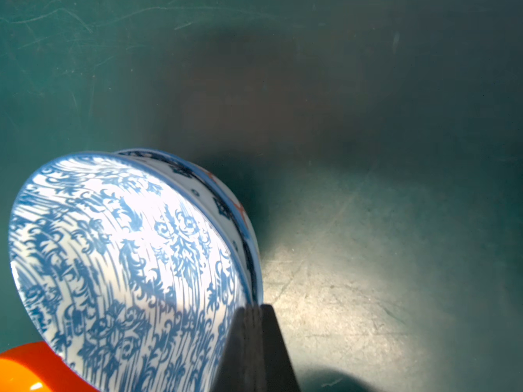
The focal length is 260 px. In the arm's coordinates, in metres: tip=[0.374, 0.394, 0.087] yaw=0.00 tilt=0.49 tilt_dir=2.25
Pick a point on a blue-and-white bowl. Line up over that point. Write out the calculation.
Blue-and-white bowl: at (128, 274)
Where the gripper would land: (288, 256)
Gap right in the picture: about -0.085 m
Gap up in the picture: about -0.005 m
Picture right, in the arm's axes = (cos(yaw), sin(yaw)) = (cos(0.00), sin(0.00)) = (1.000, 0.000)
Picture up, in the arm's axes = (-sin(yaw), cos(yaw)) = (0.000, 1.000)
Move = gap right * picture right + gap up * picture up = -0.085 * (1.000, 0.000) + (-0.005) * (0.000, 1.000) = (-0.085, -0.005) m
Target = tip + move = (0.374, 0.394) + (-0.085, -0.005) = (0.289, 0.389) m
Length of the move = sqrt((-0.085)^2 + (-0.005)^2) = 0.085 m
Lined up before moving (within 0.02 m)? 0.085 >= 0.02, so no
